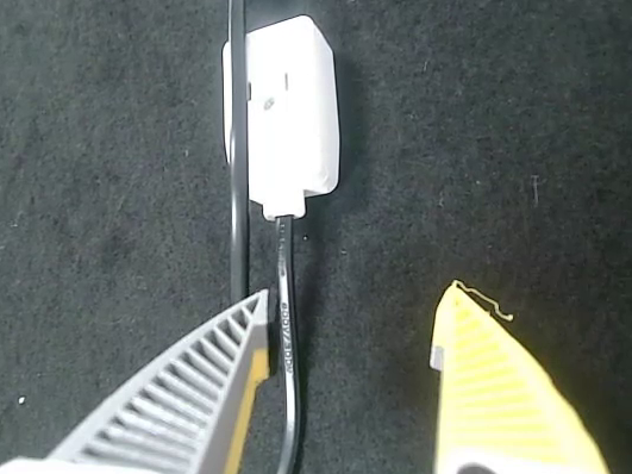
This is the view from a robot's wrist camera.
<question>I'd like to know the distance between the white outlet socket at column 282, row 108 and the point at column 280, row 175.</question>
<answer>Just about 1.8 centimetres.</answer>
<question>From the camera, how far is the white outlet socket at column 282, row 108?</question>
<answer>Maybe 14.9 centimetres.</answer>
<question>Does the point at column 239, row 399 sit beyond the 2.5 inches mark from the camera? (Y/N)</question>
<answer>Y</answer>
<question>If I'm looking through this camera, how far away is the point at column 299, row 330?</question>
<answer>Approximately 15.8 centimetres.</answer>
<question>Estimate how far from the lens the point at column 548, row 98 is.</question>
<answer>The depth is 14.5 centimetres.</answer>
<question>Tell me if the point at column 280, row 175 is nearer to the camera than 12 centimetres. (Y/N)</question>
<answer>N</answer>
